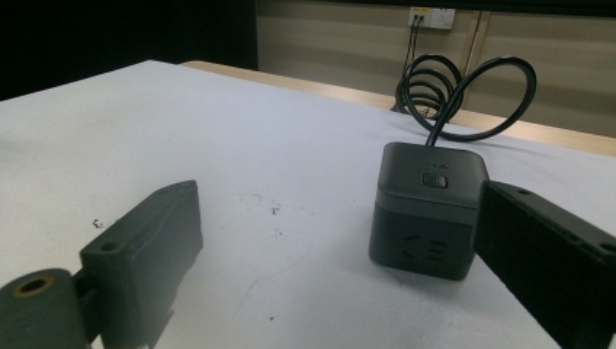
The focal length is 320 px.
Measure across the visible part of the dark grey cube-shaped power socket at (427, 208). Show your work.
Real size ~ 7.6 cm
Edge pixels: (417, 272), (438, 148)
Size in the image = sqrt((438 - 417)**2 + (272 - 148)**2) = 126 px
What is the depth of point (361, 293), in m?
0.180
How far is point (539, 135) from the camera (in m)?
0.374
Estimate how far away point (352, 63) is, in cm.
151.6
